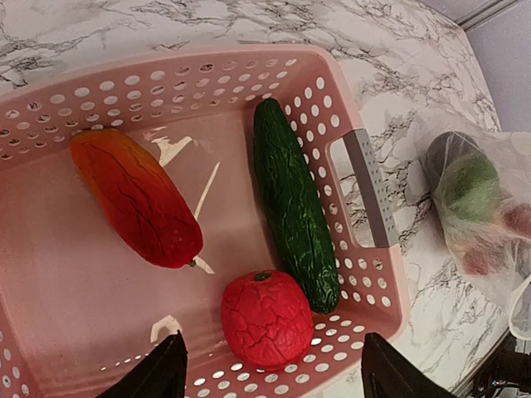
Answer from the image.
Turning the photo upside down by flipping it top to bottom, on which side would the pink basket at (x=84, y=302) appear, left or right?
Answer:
left
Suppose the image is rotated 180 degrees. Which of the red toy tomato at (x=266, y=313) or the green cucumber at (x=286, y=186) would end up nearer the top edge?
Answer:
the red toy tomato
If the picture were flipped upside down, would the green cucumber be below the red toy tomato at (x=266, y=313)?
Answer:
yes
